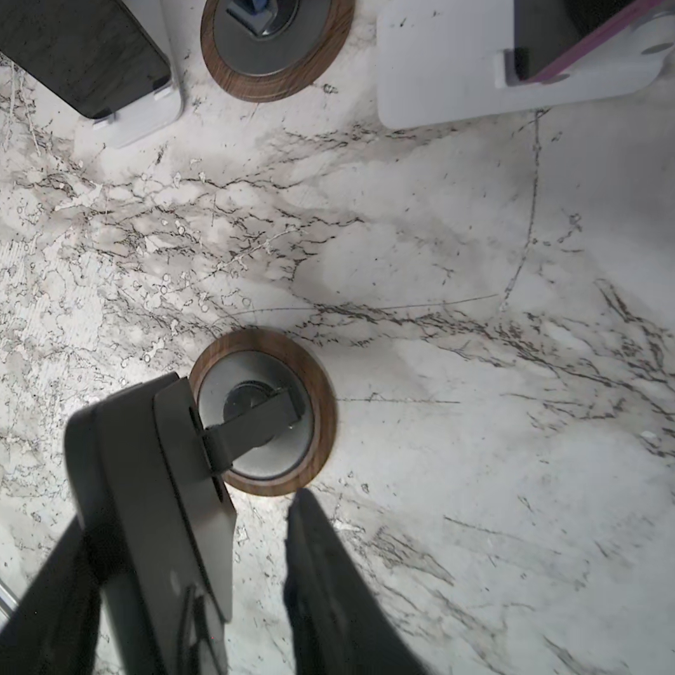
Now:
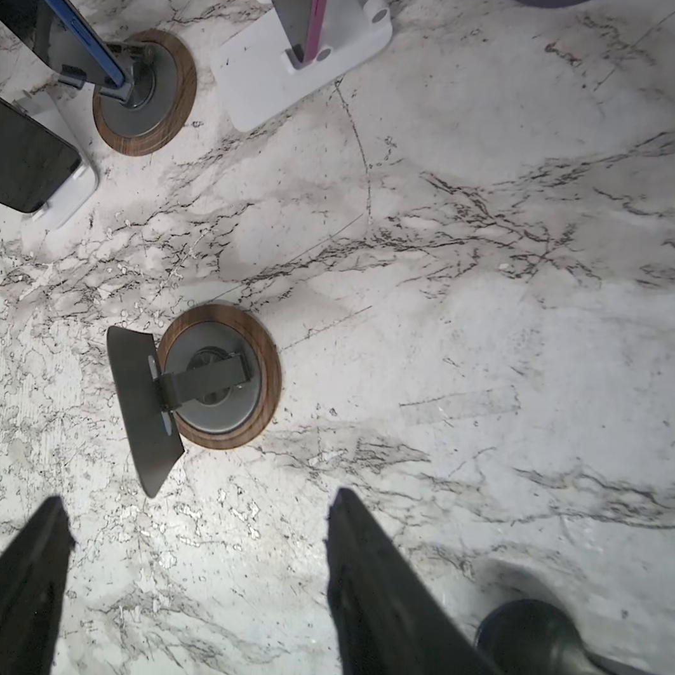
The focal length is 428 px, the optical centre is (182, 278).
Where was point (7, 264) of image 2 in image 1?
[50, 163]
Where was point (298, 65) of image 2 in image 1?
[512, 79]
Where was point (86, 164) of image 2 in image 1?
[175, 85]
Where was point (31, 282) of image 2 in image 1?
[72, 196]
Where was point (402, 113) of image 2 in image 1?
[611, 193]
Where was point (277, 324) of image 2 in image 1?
[338, 370]
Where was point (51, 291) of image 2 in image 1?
[92, 216]
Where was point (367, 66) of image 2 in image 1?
[592, 108]
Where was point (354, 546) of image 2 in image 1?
on the gripper
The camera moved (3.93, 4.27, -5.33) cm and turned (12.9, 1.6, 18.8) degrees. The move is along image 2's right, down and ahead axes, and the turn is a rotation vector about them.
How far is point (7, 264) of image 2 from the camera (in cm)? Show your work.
Match in image 1: (50, 163)
Lens distortion: small, but non-square pixels can throw off triangulation
Estimated depth: about 40.1 cm
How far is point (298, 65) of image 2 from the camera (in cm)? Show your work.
Match in image 1: (512, 79)
Lens distortion: small, but non-square pixels can throw off triangulation
Estimated depth: about 25.4 cm
